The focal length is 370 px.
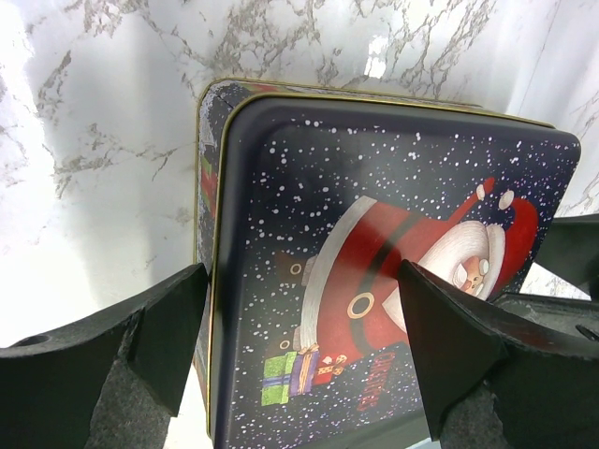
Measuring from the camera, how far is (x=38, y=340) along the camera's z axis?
0.074m

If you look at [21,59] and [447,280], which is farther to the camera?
[447,280]

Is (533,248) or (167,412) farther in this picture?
(533,248)

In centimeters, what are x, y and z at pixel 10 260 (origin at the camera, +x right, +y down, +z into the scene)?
(-11.8, 1.4, 14.6)

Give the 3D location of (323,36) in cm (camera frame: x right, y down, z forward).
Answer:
(0.8, -8.1, 15.6)

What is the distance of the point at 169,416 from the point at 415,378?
134mm

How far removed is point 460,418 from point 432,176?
0.263 ft

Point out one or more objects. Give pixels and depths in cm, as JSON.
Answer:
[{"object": "lid", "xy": [393, 243], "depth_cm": 14.2}]

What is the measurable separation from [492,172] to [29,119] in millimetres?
174

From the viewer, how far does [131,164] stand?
0.485ft

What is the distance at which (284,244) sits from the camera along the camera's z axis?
12.2 cm

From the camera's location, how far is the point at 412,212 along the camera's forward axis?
0.455ft

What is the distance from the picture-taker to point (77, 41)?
0.122 metres

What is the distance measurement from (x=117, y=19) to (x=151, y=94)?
2.6 centimetres

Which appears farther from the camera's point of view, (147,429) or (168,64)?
(168,64)

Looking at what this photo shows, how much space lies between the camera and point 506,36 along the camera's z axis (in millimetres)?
197

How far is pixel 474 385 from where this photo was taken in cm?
8.2

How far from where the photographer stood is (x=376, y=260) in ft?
0.468
